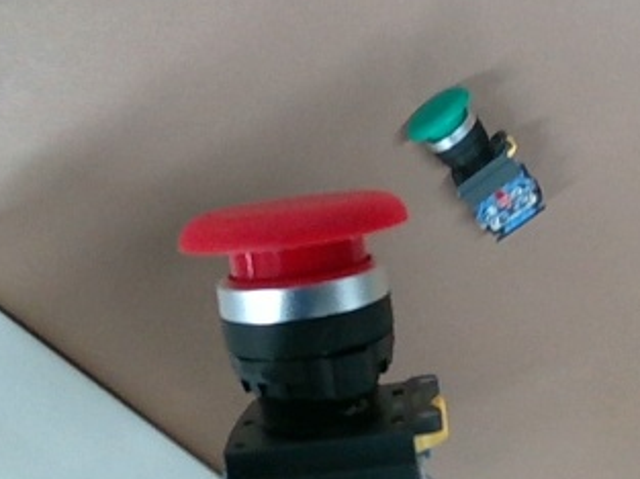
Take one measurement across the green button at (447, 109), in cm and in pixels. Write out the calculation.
Actual span ≈ 3.6 cm
Edge pixels: (412, 138), (468, 93)
Apparent span = √((468 - 412)² + (138 - 93)²) = 72 px
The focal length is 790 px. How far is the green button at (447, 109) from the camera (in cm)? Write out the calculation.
Distance = focal length × actual span / apparent span = 790 × 3.6 / 72 = 39.5 cm
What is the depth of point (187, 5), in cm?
40.5
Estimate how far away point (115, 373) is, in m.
0.497
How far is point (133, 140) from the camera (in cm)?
43.5
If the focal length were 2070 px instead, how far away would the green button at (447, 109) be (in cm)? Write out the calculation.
Distance = focal length × actual span / apparent span = 2070 × 3.6 / 72 = 103.5 cm
